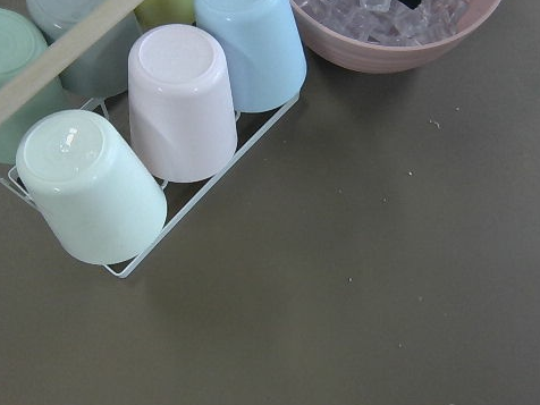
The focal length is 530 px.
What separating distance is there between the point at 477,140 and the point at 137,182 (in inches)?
12.28

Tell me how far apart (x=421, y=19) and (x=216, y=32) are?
0.713 ft

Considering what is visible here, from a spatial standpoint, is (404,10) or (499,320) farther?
(404,10)

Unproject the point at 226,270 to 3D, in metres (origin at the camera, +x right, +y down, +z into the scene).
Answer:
(-0.036, 0.056, 0.433)

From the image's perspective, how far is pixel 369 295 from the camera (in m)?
0.430

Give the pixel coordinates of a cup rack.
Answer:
(120, 96)

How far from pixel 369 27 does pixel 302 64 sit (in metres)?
0.107

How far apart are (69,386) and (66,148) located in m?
0.209

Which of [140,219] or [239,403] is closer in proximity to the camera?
[140,219]

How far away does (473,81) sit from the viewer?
493 millimetres

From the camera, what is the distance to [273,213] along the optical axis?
44.9 cm

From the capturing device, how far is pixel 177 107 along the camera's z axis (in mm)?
310

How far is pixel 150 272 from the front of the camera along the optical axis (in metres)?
0.431

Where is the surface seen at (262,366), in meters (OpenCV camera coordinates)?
(-0.006, 0.130, 0.411)

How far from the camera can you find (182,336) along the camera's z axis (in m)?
0.416

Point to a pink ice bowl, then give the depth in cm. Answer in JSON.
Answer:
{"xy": [394, 19], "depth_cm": 46.0}

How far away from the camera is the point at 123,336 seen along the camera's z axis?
0.415 meters

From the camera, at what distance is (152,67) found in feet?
0.998

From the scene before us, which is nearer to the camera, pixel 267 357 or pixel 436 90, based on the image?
pixel 267 357
